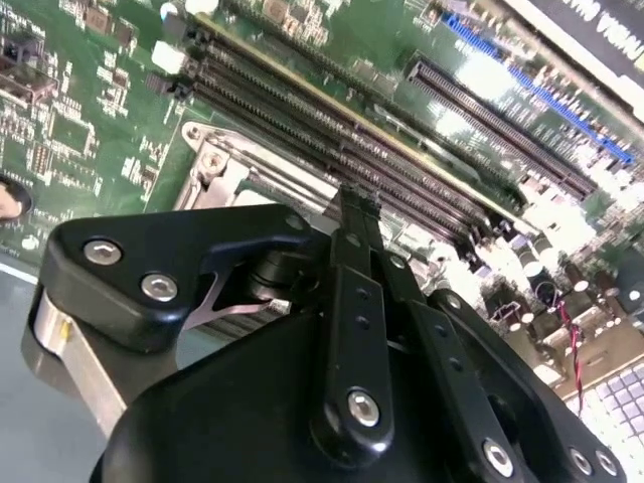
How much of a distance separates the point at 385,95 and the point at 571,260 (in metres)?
0.120

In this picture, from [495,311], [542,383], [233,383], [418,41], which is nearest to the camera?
[233,383]

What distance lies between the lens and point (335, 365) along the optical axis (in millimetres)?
68

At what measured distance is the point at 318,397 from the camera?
0.210ft

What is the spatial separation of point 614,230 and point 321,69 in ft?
0.484

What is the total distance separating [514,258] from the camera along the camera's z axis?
0.190 metres

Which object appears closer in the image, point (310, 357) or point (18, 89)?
point (310, 357)

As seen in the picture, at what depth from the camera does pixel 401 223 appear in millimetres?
182

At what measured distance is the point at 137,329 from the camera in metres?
0.068

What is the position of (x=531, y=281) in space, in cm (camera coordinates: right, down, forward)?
(10.4, 2.1, 19.5)

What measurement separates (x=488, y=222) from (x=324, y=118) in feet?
0.278

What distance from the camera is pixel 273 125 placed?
155 millimetres

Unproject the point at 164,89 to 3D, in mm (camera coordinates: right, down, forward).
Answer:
(-53, -51, 135)

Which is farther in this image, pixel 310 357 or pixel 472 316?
pixel 472 316

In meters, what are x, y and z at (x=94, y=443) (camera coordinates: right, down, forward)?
(-0.100, 0.090, 0.175)

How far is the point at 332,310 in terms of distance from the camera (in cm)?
8.3

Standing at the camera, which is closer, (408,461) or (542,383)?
(408,461)

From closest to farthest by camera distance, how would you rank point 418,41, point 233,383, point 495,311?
point 233,383, point 418,41, point 495,311

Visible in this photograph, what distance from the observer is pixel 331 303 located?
0.281ft

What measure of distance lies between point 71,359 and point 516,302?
184 millimetres

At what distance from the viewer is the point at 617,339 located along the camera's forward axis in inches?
7.22

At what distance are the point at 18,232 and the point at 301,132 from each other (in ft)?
0.517

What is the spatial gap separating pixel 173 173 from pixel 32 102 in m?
0.055
